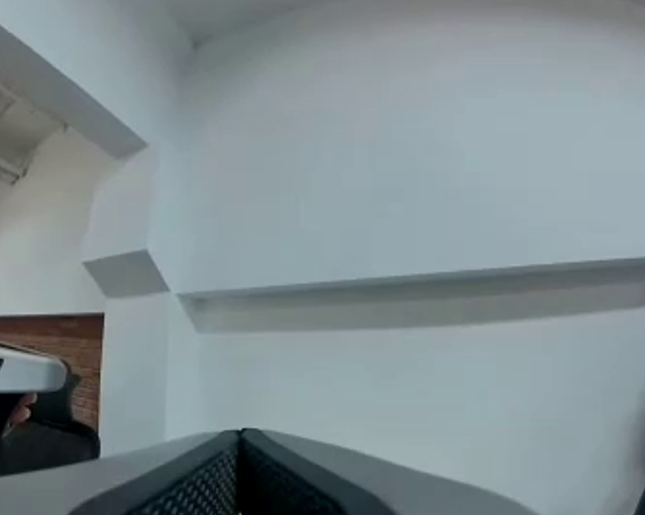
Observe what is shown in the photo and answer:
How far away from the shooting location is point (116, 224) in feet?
3.316

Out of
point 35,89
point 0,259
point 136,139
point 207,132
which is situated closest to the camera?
point 35,89

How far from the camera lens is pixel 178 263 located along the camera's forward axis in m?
1.090

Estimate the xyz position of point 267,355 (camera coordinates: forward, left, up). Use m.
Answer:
(1.080, 0.206, -0.385)

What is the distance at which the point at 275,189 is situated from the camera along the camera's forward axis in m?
1.111

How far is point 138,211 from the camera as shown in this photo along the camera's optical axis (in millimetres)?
1005

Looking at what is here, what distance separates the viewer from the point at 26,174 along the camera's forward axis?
1825mm

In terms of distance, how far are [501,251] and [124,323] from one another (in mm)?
1451

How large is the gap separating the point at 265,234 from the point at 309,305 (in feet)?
1.053

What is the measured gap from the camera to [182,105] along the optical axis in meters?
1.405

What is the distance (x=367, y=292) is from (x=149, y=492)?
1.063 metres

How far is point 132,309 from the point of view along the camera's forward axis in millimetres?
1055

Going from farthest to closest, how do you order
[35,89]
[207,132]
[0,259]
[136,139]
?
[0,259] > [207,132] > [136,139] > [35,89]

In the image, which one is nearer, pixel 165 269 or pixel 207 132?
pixel 165 269

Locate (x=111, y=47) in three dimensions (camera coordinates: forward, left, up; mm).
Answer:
(923, 849, 967)

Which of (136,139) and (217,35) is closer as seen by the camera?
(136,139)

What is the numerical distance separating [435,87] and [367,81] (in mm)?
278

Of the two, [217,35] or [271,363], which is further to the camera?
[217,35]

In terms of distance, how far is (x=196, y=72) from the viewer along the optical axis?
1.480 metres

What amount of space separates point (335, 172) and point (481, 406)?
3.170ft

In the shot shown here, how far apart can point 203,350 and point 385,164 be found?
3.400 ft

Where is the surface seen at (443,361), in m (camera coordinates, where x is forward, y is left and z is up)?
(0.974, -0.428, -0.347)

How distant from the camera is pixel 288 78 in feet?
4.254
